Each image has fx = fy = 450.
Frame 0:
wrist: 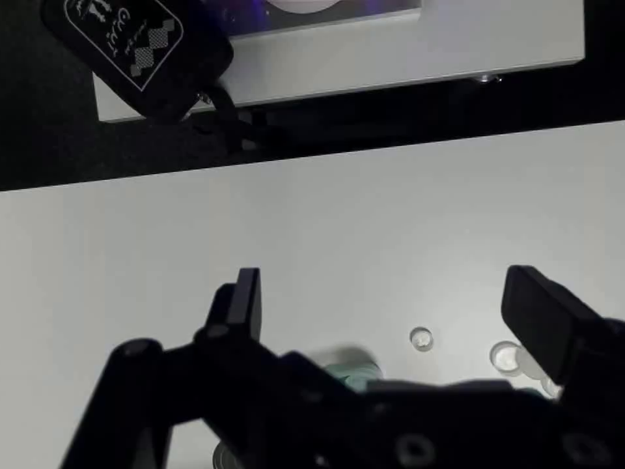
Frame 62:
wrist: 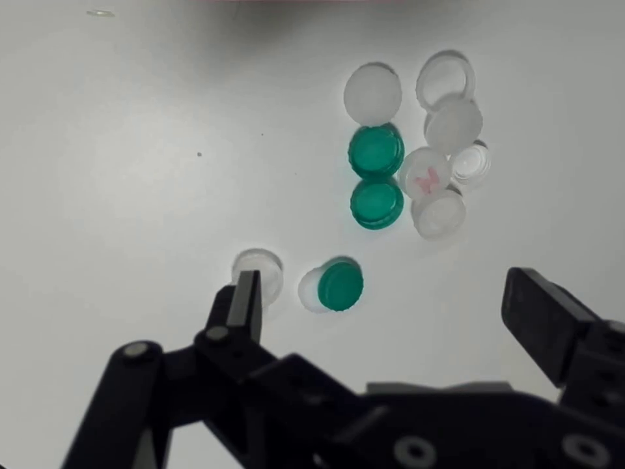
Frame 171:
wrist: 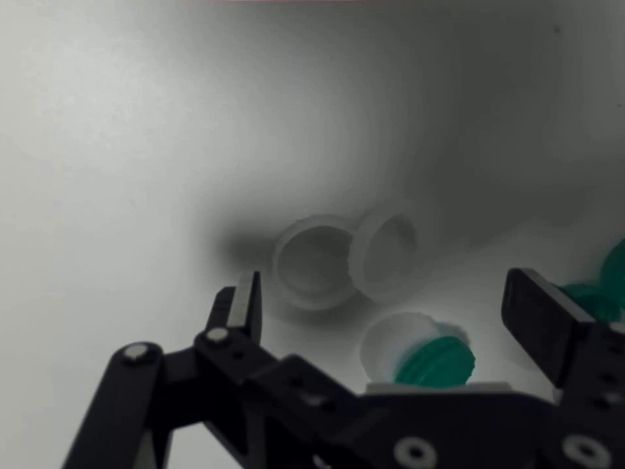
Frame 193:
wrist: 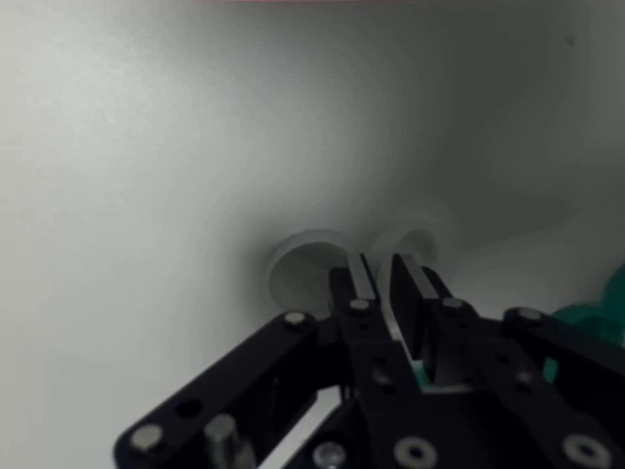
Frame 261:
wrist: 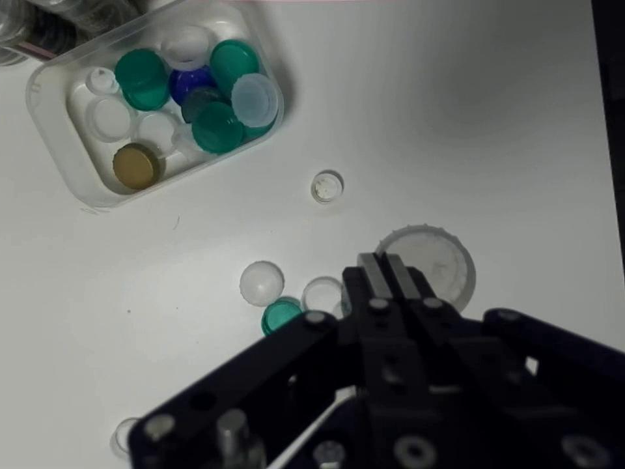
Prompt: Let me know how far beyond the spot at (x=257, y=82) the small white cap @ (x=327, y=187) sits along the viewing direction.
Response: 56mm

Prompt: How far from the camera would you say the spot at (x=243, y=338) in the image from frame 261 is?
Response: 418mm

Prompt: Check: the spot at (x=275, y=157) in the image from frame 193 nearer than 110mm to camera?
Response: no

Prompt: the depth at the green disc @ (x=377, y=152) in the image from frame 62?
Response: 328mm

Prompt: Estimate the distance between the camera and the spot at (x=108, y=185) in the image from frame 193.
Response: 154mm

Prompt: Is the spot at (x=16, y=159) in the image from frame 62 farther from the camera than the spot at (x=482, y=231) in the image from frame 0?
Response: no

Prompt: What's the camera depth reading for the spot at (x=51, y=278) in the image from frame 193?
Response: 163mm

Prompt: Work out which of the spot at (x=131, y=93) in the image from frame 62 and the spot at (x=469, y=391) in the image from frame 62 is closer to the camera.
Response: the spot at (x=469, y=391) in the image from frame 62

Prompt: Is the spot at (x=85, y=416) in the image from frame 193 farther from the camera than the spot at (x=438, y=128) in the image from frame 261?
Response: no

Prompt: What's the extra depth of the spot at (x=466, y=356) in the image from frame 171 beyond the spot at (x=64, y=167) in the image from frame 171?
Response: 50mm

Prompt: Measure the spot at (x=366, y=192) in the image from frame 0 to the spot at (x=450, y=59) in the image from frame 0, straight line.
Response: 188mm

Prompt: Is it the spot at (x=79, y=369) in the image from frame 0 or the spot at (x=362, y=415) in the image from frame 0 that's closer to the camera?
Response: the spot at (x=362, y=415) in the image from frame 0

